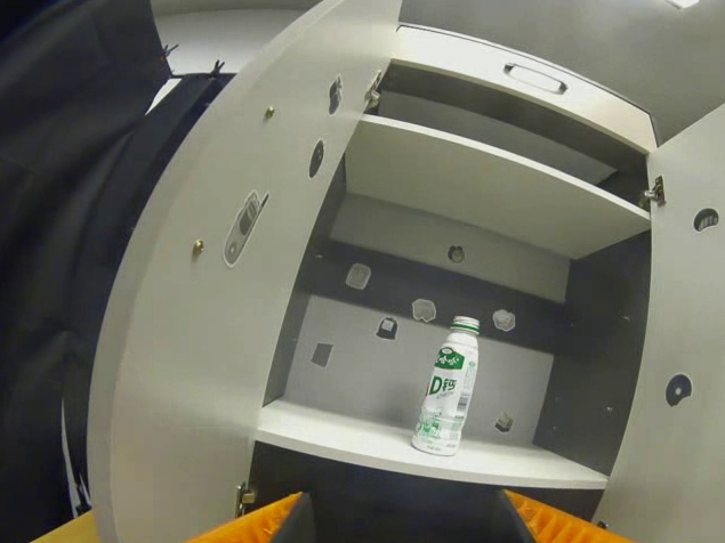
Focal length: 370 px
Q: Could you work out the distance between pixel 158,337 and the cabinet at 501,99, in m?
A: About 0.597 meters.
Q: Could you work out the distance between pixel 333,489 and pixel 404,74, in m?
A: About 0.796 meters.
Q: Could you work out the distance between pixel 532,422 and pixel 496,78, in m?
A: About 0.715 meters.
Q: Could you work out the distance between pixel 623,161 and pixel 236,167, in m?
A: About 0.655 meters.
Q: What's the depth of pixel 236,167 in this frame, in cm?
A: 18.2 centimeters or so.
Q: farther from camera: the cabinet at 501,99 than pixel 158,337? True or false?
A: true
